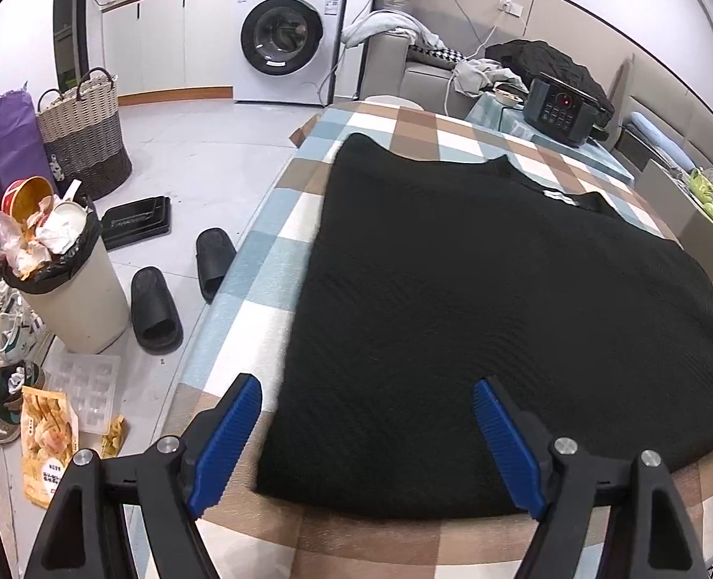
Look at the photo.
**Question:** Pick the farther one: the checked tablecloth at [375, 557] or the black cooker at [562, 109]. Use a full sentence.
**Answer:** Between the checked tablecloth at [375, 557] and the black cooker at [562, 109], the object deeper in the scene is the black cooker.

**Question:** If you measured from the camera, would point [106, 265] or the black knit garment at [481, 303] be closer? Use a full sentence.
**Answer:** Checking point [106, 265] against the black knit garment at [481, 303], the one with less depth is the black knit garment at [481, 303].

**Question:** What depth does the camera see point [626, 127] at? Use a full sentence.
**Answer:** The distance from the camera to point [626, 127] is 76.0 inches.

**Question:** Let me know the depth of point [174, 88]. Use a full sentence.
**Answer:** Seen from the camera, point [174, 88] lies at a depth of 83.8 inches.

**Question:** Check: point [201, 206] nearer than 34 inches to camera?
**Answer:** Nope

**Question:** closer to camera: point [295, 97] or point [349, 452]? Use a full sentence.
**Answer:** Measured from the camera, the closer of point [295, 97] and point [349, 452] is point [349, 452].

